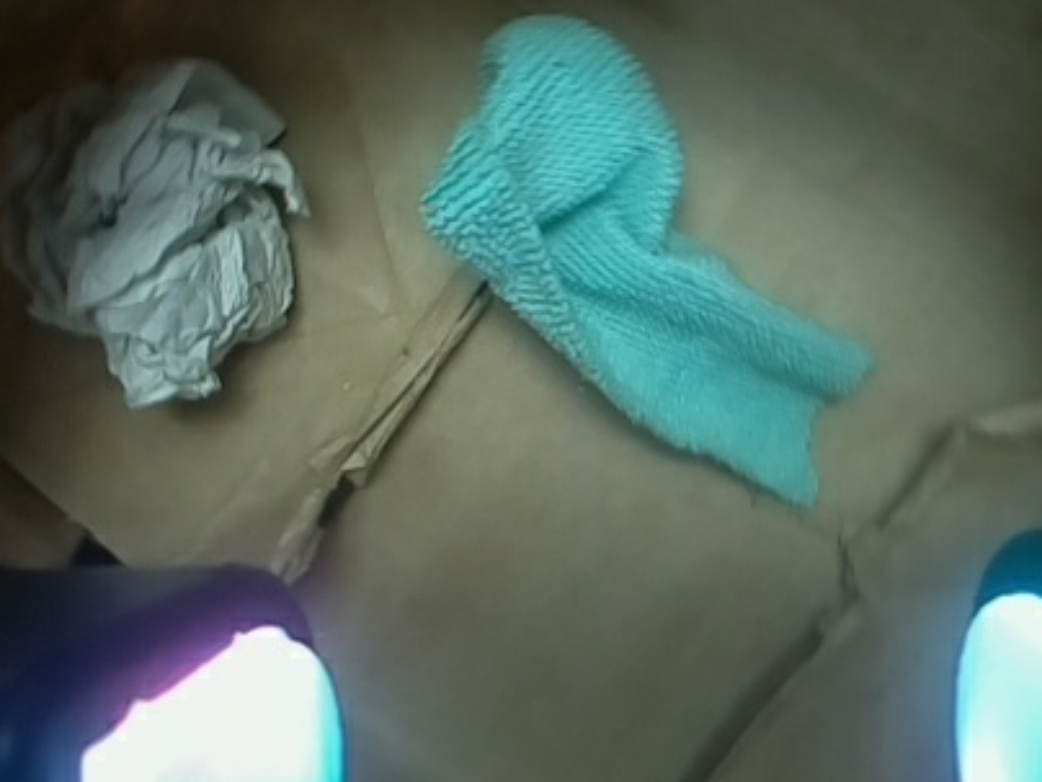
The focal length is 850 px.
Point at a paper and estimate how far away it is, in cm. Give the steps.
Pixel: (153, 225)
Edge pixels: (111, 92), (209, 396)
Span in pixels = sqrt((209 - 111)^2 + (396 - 92)^2) = 319 px
Actual span ≈ 6.1 cm
Distance from the camera = focal length * actual span / span in pixels = 850 * 6.1 / 319 = 16.3 cm
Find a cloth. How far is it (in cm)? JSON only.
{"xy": [615, 267], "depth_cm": 15.7}
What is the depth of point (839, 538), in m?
0.19
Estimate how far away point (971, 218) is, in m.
0.18
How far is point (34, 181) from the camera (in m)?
0.15
